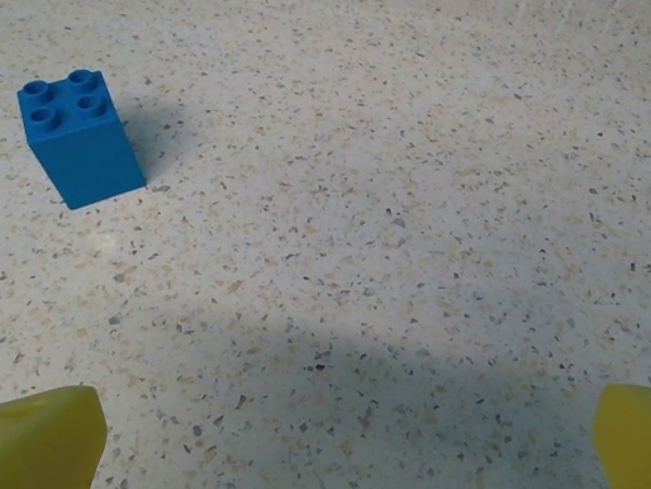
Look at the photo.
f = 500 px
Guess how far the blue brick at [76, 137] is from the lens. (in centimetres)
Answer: 18
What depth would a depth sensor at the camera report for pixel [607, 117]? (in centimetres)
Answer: 24
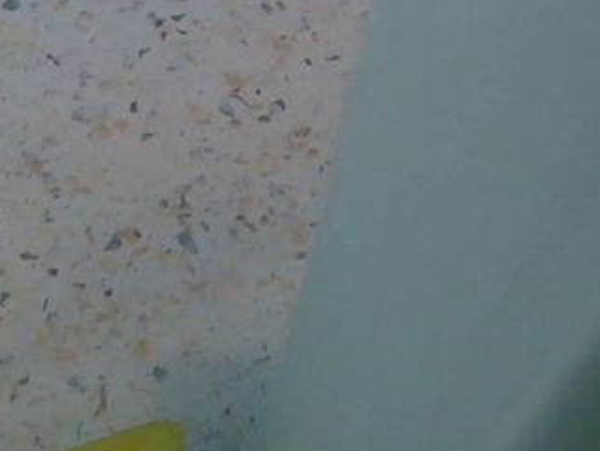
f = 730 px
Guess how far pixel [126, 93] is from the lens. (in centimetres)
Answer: 13
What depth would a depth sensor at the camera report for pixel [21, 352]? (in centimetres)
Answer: 11
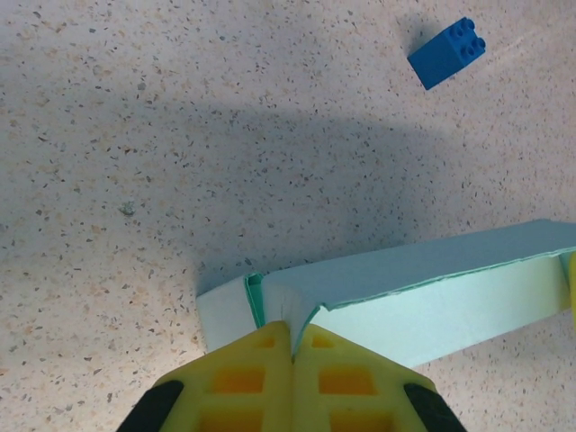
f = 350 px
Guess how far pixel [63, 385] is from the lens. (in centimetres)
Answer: 16
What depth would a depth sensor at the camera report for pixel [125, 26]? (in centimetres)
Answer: 20
